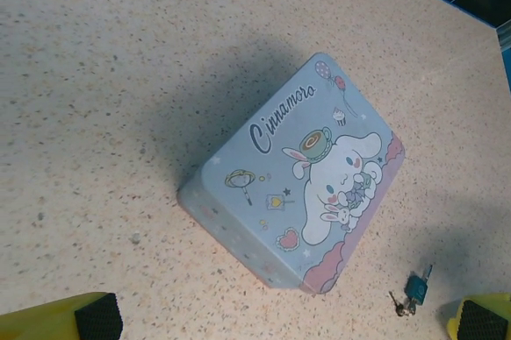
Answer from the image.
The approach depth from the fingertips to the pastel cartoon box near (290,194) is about 0.15 m.
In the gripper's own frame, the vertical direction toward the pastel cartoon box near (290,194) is down.
